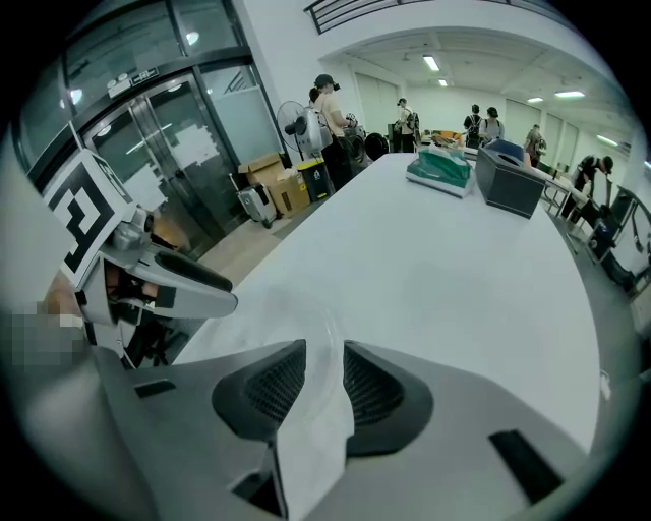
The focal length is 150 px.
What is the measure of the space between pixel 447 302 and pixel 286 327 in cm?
19.2

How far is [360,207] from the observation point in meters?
0.317

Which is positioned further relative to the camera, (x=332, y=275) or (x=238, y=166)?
(x=238, y=166)

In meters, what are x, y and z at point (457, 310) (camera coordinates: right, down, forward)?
(0.149, 0.050, 0.135)

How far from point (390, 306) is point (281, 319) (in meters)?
0.133

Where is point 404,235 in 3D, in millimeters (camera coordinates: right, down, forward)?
(132, -49, 229)

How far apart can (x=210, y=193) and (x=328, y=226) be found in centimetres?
225.3

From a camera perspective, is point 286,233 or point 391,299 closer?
point 391,299

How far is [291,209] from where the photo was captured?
187.1 centimetres

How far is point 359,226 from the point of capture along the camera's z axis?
0.272m

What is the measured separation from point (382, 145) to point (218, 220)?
268.8cm

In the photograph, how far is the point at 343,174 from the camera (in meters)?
2.349

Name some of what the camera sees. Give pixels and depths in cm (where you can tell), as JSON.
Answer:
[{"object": "plate", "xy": [329, 335], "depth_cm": 15.9}, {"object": "dark box", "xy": [509, 181]}]

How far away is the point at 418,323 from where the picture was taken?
14.2 cm

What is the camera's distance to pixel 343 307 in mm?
178

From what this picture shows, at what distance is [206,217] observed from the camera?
69.25 inches

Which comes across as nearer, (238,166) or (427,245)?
(427,245)

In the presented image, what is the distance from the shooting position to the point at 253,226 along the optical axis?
199.7cm
